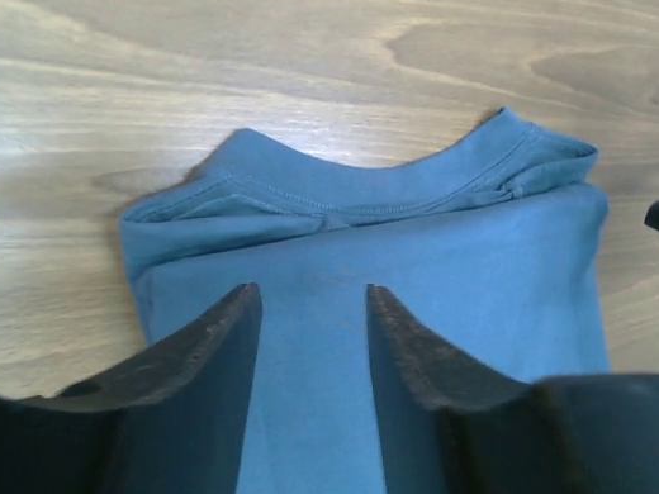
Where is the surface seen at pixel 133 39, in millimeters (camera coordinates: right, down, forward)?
(-79, -83, 197)

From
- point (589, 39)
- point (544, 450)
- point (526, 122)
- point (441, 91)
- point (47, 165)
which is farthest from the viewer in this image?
point (589, 39)

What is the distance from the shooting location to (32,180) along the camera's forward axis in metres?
0.18

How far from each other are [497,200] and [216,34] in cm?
18.0

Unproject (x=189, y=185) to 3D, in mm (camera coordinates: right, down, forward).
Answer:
(-59, -26, 209)

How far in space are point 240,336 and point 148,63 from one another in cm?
13.6

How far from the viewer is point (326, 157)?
0.24 meters

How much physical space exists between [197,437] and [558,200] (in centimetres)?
27.8

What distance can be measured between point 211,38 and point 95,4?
0.149 feet

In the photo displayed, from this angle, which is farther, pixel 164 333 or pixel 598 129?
pixel 598 129

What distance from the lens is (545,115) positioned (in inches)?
12.40

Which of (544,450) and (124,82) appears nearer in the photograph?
(544,450)

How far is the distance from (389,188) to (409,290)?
2.14 inches

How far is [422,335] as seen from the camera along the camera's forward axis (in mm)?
101

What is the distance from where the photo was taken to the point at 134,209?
0.20 meters

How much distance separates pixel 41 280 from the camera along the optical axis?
7.47 inches

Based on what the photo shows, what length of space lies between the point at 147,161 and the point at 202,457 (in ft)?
0.48

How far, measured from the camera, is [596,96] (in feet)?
1.11

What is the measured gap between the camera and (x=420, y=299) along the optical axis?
0.26 metres

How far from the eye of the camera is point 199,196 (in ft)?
0.69

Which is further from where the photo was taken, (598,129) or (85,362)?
(598,129)

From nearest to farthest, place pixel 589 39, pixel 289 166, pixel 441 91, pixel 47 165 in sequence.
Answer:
1. pixel 47 165
2. pixel 289 166
3. pixel 441 91
4. pixel 589 39

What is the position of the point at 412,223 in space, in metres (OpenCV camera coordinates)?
(0.043, -0.012, 0.259)
